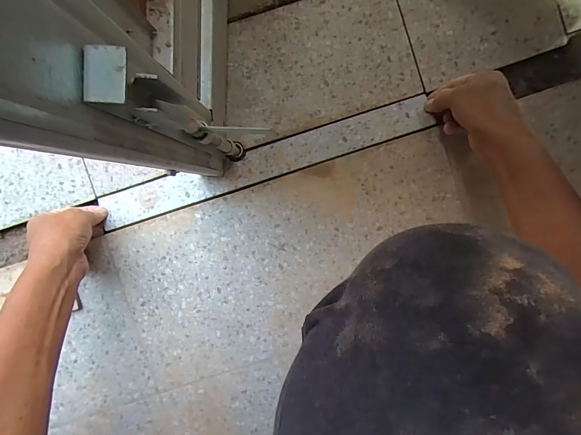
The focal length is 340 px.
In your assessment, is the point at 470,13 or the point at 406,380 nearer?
the point at 406,380

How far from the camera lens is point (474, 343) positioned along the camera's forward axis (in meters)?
0.111

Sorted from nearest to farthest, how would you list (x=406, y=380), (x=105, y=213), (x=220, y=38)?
(x=406, y=380) < (x=220, y=38) < (x=105, y=213)

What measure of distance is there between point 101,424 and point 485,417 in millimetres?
570

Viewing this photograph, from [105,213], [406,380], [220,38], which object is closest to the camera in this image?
[406,380]

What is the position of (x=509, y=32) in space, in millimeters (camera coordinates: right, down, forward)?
(312, -264, 478)

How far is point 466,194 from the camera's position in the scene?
1.582 feet

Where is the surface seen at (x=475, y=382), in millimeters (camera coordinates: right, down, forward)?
(60, 53, 109)

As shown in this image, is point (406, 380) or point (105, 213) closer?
point (406, 380)

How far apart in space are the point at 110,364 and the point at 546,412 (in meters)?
0.536

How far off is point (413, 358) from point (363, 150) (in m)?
0.394

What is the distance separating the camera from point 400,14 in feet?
1.576

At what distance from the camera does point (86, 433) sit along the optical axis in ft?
1.634

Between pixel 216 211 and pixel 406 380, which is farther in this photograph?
pixel 216 211

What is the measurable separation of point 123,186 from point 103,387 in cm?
29.6

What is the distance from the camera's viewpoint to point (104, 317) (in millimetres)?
489

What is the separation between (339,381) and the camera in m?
0.142

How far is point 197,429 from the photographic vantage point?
0.498 meters

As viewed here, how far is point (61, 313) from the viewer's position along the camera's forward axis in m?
0.348

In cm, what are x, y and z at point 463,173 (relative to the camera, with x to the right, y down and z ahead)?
(24.8, -6.4, 48.0)

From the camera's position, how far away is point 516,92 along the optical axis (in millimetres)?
497

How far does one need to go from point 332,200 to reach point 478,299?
364mm

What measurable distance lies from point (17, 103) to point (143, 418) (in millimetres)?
513
